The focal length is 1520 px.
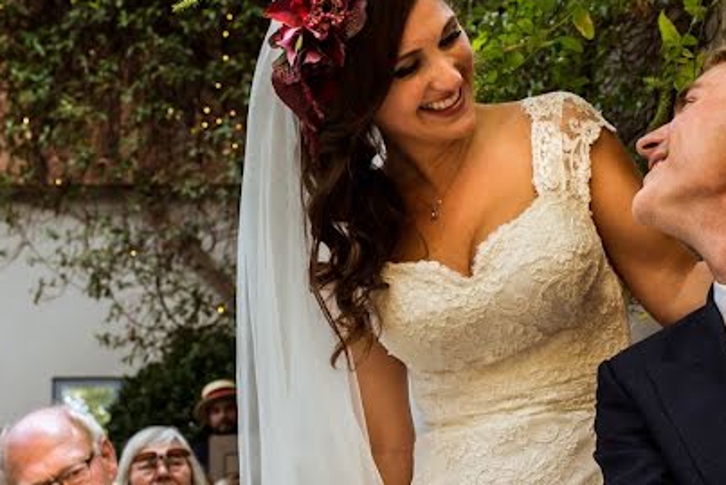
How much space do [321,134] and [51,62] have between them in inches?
225

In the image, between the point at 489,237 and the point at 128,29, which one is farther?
the point at 128,29

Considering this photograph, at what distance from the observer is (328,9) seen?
2.56 m

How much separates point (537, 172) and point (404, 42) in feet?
1.04

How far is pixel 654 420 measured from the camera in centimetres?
199

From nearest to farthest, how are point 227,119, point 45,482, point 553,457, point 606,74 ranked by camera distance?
point 553,457 → point 45,482 → point 606,74 → point 227,119

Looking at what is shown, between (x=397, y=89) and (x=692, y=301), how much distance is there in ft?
2.00

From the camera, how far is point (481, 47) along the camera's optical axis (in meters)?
3.43

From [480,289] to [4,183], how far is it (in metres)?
6.74

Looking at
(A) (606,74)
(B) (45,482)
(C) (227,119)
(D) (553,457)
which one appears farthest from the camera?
(C) (227,119)

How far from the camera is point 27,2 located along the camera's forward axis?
8121 mm

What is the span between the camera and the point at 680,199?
214cm

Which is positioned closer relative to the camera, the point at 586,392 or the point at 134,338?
the point at 586,392

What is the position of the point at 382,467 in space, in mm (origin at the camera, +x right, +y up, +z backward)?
(36, -408, -2728)

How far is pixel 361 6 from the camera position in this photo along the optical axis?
2.56m

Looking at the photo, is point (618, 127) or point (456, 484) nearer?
point (456, 484)

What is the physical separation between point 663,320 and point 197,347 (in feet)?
20.0

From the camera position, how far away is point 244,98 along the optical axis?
25.9 feet

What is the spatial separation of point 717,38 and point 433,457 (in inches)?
59.5

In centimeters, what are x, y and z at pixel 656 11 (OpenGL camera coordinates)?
(78, 61, -406)

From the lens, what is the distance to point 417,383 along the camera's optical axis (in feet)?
8.68

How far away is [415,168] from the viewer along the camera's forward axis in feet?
8.77

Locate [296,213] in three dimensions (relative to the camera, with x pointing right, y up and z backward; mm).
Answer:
(-123, 53, -2811)
